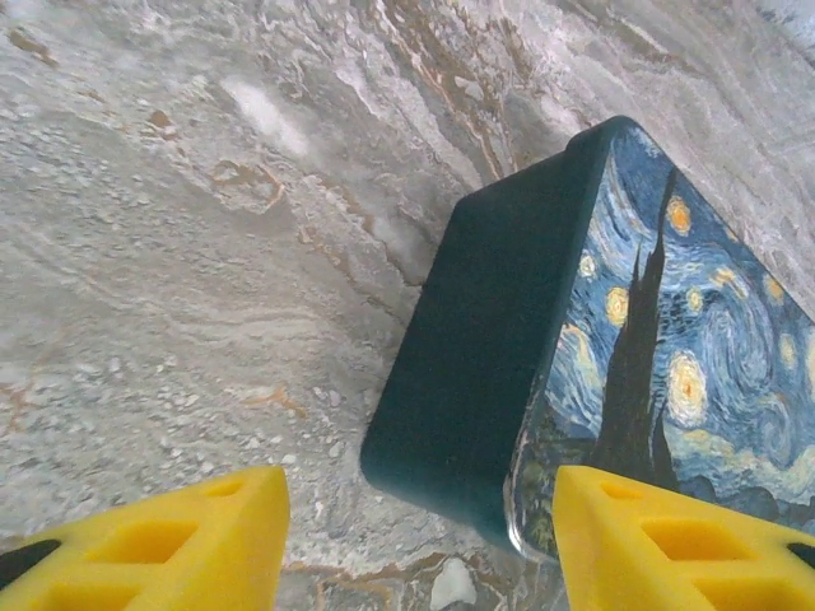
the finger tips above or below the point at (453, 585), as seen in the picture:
Above.
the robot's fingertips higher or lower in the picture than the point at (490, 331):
Lower.
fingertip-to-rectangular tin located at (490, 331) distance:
57 mm.
